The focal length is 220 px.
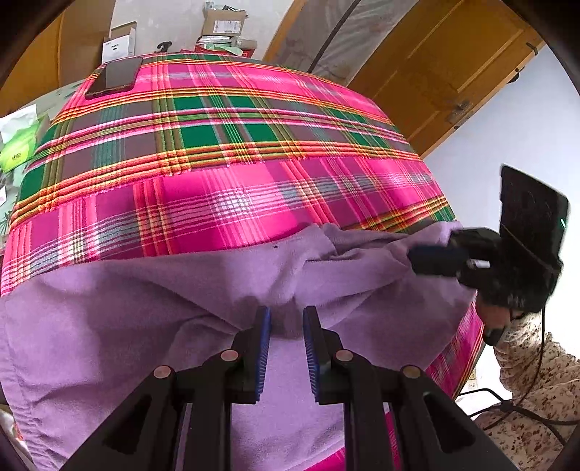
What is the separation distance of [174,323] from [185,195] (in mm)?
105

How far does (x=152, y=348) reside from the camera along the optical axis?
0.106 m

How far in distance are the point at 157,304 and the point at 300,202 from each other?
0.159 meters

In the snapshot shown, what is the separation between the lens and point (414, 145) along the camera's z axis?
0.978 metres

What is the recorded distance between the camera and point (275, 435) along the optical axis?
10.8cm

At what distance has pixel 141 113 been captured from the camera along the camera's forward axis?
17.9 centimetres

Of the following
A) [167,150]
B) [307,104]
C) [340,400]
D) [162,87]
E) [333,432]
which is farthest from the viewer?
[307,104]

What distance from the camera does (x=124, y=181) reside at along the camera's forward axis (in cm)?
14.6

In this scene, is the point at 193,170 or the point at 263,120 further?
the point at 263,120

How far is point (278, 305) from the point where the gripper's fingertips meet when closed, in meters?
0.011

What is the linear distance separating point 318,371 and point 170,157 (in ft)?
0.685

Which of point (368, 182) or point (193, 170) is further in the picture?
point (368, 182)

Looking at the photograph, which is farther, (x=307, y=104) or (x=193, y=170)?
(x=307, y=104)

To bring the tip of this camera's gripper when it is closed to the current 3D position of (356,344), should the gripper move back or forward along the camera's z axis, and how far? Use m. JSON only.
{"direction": "forward", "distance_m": 0.034}

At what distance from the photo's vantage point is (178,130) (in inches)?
7.49

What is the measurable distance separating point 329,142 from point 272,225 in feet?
0.611

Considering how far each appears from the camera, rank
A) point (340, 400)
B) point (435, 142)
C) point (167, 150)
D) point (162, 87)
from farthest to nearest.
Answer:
point (435, 142) > point (162, 87) > point (167, 150) > point (340, 400)

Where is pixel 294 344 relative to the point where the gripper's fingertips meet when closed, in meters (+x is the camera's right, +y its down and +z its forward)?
(0.005, 0.026, 0.010)

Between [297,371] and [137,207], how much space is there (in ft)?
0.563

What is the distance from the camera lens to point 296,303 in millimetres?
145

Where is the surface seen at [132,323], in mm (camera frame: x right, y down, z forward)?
(-92, 42, 104)

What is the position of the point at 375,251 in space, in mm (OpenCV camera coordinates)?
(74, -1, 178)

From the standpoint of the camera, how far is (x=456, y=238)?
0.164 metres

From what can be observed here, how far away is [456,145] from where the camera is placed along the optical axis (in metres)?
0.931

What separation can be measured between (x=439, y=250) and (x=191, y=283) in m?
0.176

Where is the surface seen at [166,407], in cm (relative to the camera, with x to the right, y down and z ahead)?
(-3.8, 4.8, 5.0)

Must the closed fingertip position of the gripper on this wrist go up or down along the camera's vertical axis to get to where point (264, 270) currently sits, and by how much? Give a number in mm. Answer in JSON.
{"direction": "up", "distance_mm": 24}
